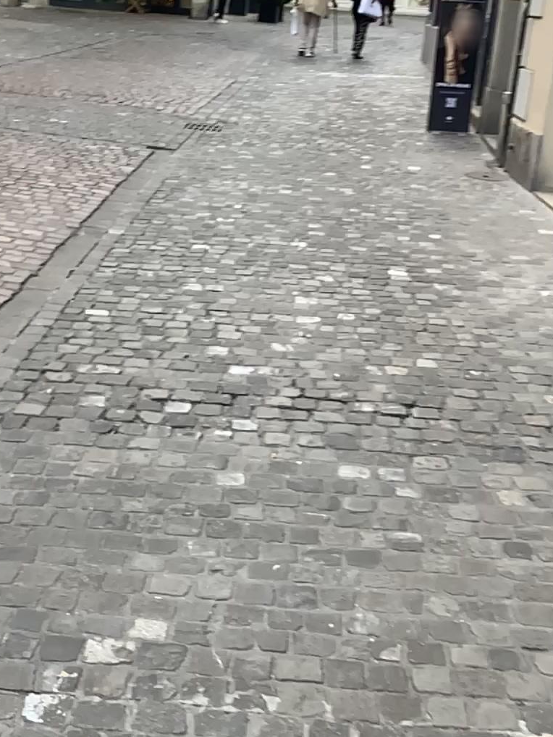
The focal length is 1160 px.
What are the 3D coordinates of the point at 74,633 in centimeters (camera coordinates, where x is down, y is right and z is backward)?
(57, -43, -248)

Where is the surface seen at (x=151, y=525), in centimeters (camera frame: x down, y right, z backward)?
(41, -32, -300)

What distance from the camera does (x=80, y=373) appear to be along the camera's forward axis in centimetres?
401

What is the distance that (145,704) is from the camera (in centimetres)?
226

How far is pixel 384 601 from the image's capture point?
2700 millimetres

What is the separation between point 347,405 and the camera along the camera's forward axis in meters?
3.90

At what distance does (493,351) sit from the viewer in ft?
15.0

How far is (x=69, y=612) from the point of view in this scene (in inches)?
101

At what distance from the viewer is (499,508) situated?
10.5ft

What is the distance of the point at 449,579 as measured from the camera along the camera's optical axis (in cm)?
281

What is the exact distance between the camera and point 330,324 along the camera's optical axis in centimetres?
476
